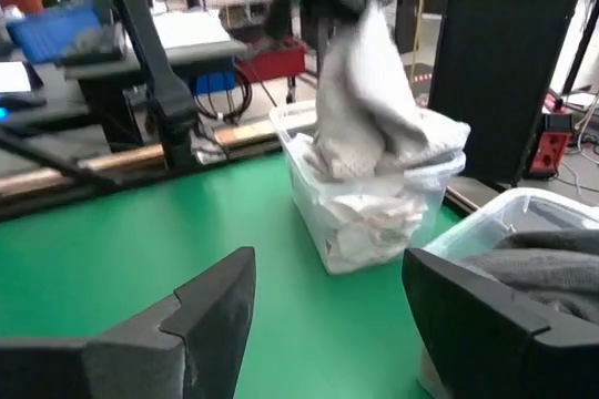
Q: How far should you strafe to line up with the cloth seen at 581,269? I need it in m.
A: Maybe 0.178 m to the right.
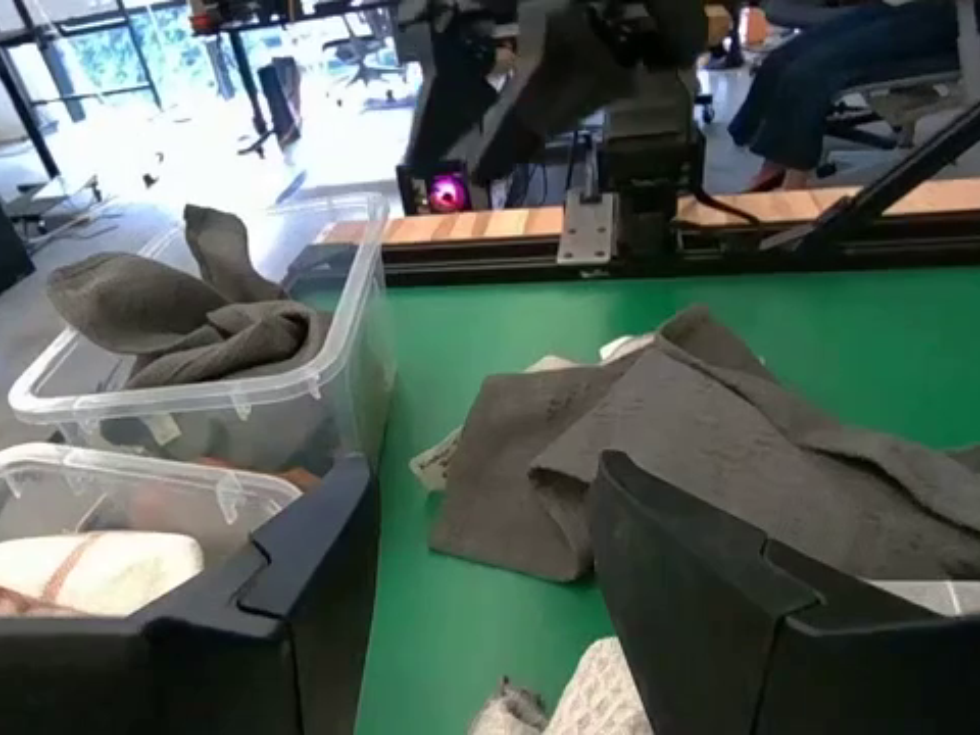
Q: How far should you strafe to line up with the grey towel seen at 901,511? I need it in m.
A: Maybe 0.207 m to the right.
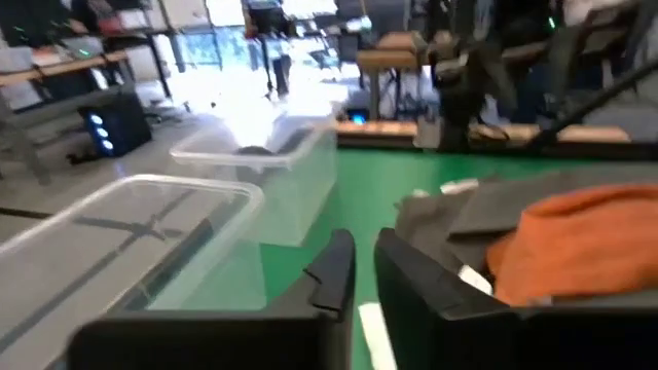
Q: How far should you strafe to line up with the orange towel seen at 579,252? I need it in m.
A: Maybe 0.189 m to the right.
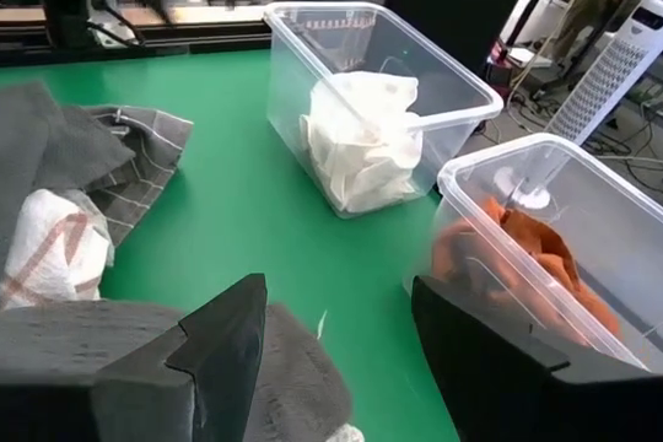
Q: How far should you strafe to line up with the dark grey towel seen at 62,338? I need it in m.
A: Maybe 0.135 m to the left.
